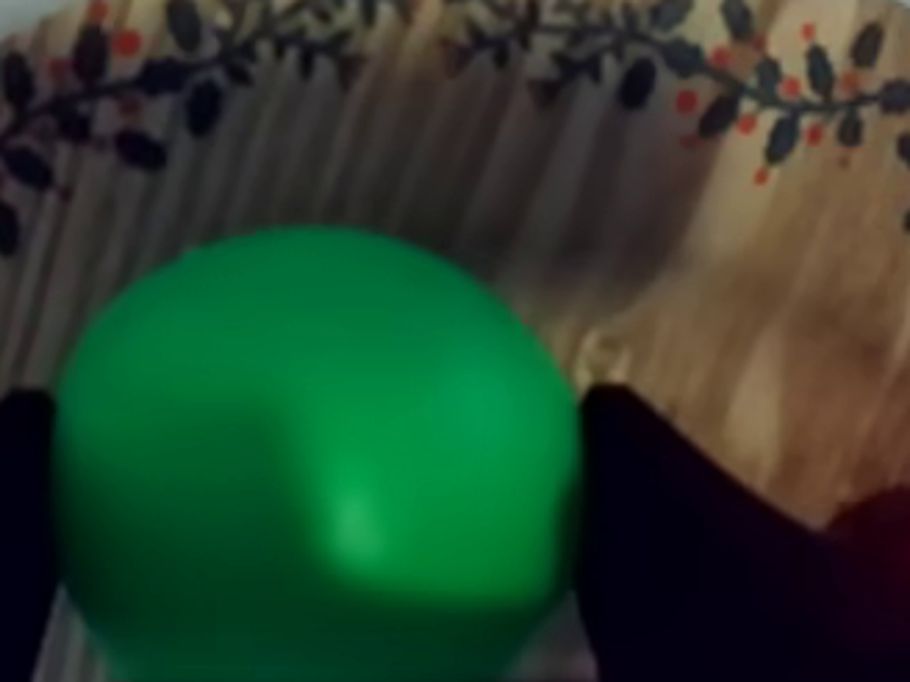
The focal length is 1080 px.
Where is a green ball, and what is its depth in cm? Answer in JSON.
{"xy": [314, 436], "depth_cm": 11.1}
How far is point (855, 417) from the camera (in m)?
0.169
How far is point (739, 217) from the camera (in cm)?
16.2
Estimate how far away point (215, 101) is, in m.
0.156
